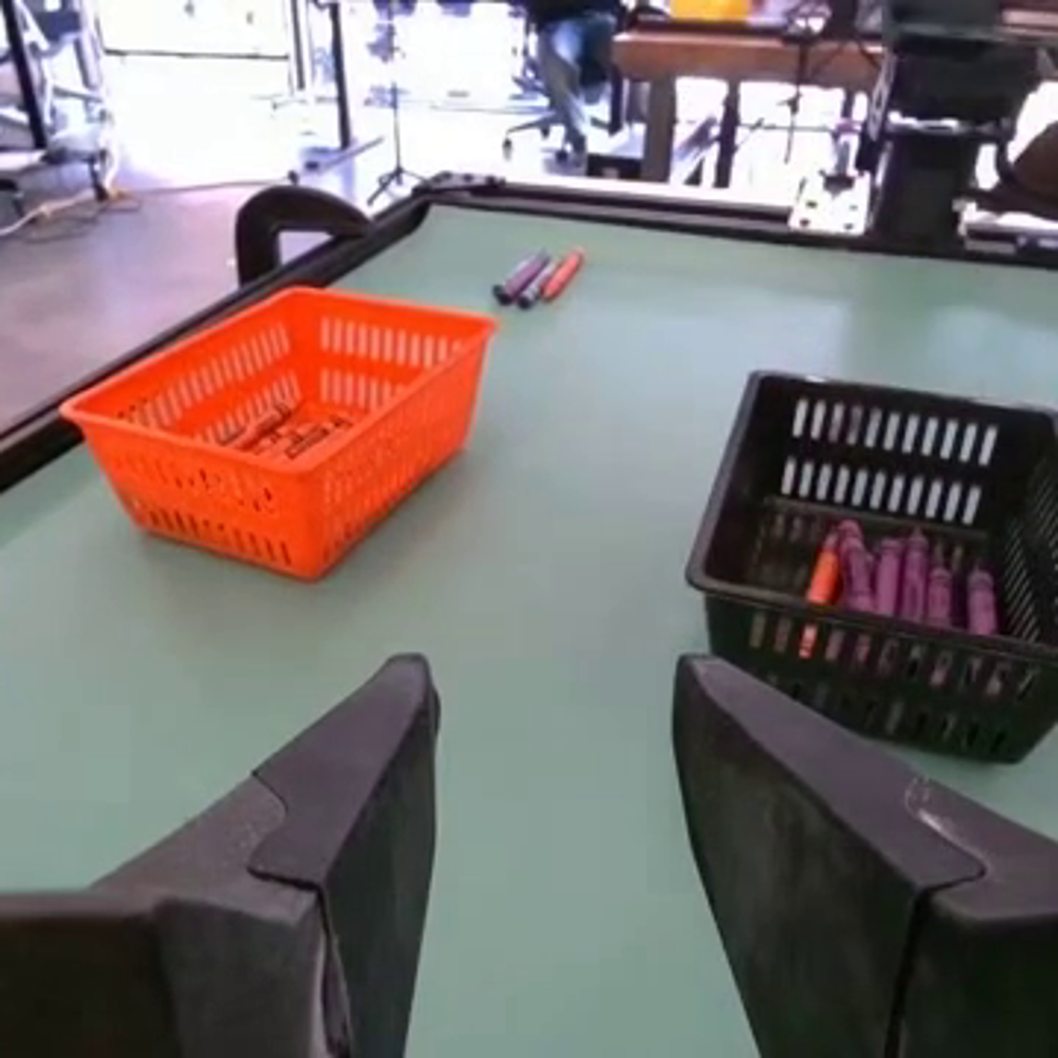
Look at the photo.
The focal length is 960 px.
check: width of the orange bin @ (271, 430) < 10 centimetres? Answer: Nope.
